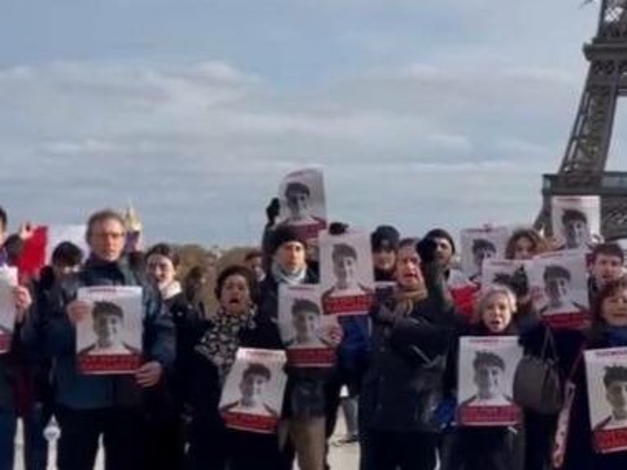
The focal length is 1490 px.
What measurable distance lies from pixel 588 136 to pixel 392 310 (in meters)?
46.6

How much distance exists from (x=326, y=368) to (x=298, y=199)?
92.2 inches

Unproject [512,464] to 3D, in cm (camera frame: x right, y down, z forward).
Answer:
(94, 110, 708)

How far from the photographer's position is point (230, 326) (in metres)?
7.99

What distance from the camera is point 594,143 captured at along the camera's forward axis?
174 ft

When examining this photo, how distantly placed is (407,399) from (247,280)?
117cm

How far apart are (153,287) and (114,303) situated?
1.61 ft

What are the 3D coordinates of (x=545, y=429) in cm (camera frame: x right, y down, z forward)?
(126, 106, 808)

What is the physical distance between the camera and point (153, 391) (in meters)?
7.99

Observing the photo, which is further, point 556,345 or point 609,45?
point 609,45

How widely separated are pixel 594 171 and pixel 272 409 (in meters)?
45.9

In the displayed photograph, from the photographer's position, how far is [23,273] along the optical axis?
11305mm

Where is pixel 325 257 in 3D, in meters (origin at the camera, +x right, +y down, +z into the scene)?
(0.06, 0.12, 7.96)

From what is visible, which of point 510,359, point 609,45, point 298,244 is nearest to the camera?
point 510,359

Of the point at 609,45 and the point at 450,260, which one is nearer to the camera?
the point at 450,260

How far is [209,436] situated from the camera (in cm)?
789

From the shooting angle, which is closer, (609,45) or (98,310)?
(98,310)

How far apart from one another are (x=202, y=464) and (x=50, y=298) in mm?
1177

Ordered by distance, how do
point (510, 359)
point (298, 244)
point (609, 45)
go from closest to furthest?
point (510, 359)
point (298, 244)
point (609, 45)

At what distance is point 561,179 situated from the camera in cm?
5214

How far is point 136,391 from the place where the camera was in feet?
26.0

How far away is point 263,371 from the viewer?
306 inches

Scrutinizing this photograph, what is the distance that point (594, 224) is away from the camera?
395 inches
